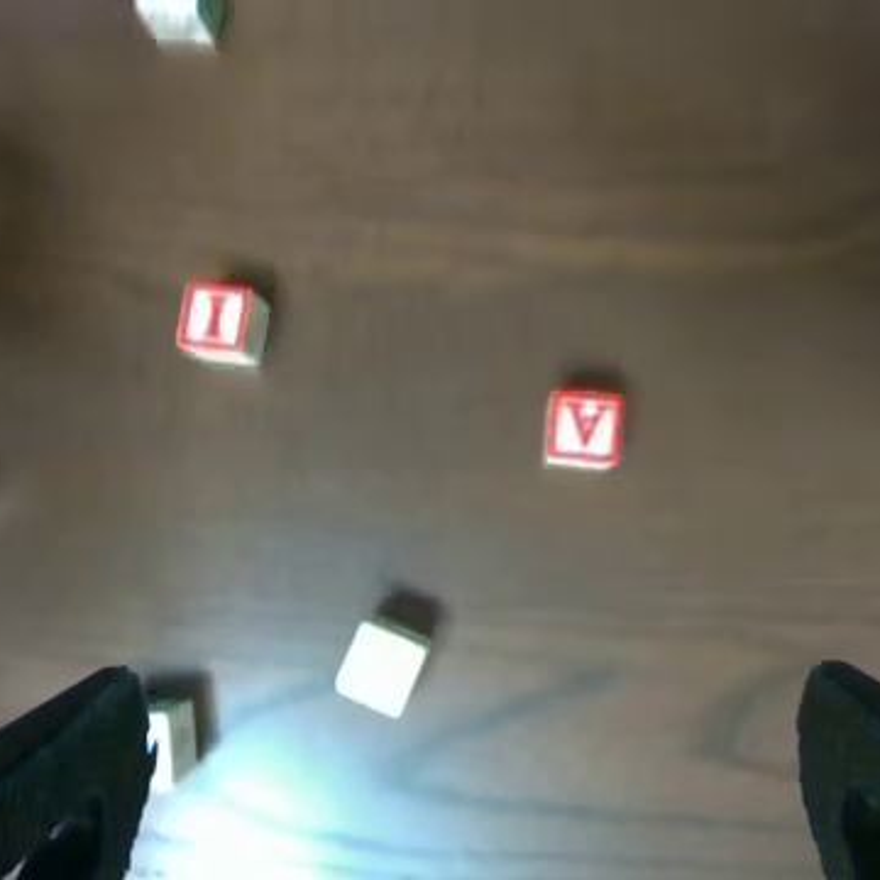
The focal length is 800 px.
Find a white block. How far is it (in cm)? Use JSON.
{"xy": [385, 661], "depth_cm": 33.2}
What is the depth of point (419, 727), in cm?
35.7
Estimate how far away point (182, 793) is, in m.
0.360
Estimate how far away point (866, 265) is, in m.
0.370
